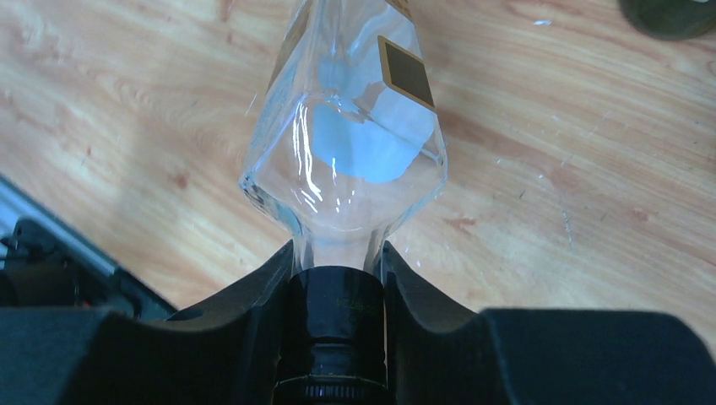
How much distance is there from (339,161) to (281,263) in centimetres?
3.8

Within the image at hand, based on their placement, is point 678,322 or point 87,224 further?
point 87,224

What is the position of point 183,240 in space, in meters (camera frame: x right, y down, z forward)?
(-0.167, 0.040, 0.352)

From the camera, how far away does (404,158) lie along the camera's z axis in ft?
0.39

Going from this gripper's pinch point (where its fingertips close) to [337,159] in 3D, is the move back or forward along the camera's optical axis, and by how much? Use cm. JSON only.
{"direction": "back", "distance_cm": 2.9}

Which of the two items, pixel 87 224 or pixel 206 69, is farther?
pixel 87 224

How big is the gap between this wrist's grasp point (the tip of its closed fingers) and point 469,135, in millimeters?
160

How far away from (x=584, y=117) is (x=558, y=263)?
0.328 ft

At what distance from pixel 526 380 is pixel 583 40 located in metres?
0.28

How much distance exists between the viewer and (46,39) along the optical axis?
408 millimetres

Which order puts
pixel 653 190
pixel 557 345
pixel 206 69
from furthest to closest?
pixel 206 69, pixel 653 190, pixel 557 345

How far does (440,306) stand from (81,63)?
18.78 inches

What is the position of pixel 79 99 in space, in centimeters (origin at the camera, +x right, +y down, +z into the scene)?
(-30.1, -11.0, 39.4)

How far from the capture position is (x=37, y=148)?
419 mm

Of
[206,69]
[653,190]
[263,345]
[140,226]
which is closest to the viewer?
[263,345]

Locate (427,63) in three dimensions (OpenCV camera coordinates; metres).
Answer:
(0.055, -0.103, 0.273)

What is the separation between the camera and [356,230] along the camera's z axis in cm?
12.0

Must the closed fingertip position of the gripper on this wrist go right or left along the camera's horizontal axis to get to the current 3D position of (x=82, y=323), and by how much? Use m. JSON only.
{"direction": "left", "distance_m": 0.020}

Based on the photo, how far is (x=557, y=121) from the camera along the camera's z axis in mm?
246

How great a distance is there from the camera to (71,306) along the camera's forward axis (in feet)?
1.22

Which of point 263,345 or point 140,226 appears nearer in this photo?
point 263,345

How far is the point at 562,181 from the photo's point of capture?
0.805 feet

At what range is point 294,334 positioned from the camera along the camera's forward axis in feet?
0.33

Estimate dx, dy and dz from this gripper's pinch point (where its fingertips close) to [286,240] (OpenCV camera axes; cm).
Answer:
(-5.3, 1.5, 16.6)

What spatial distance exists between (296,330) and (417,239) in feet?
0.62

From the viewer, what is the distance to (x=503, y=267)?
0.26 m

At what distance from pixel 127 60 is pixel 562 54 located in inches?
15.66
